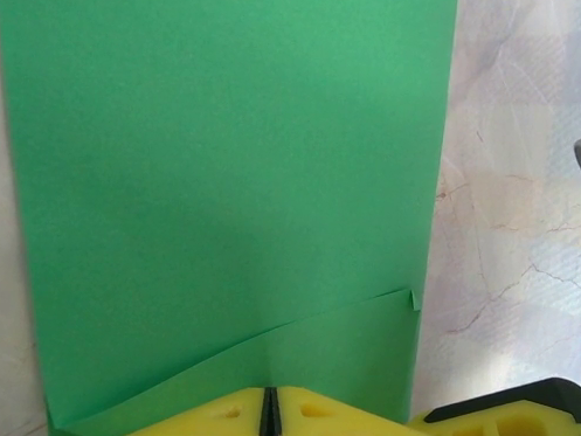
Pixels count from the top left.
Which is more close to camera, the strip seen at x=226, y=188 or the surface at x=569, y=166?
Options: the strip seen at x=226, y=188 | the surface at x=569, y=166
the strip seen at x=226, y=188
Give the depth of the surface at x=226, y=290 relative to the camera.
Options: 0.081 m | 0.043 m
0.081 m
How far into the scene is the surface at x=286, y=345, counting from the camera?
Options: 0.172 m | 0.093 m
0.093 m
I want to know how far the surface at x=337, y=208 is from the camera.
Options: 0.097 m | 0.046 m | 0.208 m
0.097 m
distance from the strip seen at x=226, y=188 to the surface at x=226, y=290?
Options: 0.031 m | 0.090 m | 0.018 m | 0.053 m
0.018 m
